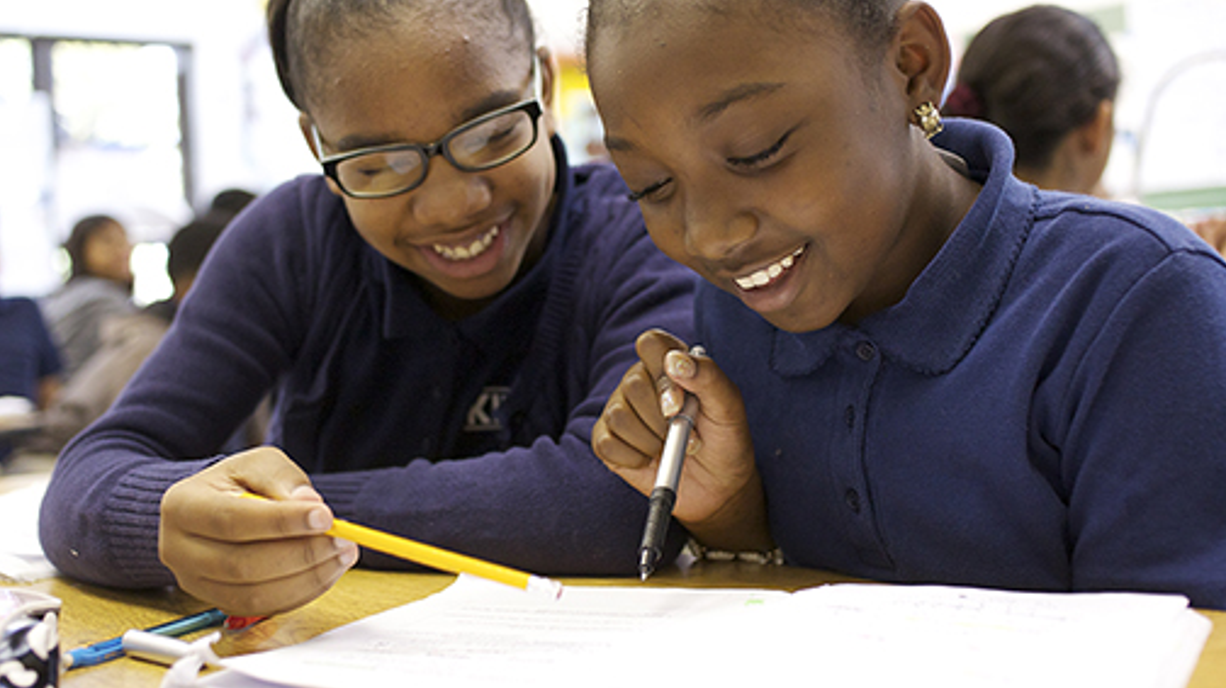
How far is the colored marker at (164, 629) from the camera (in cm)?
77.5
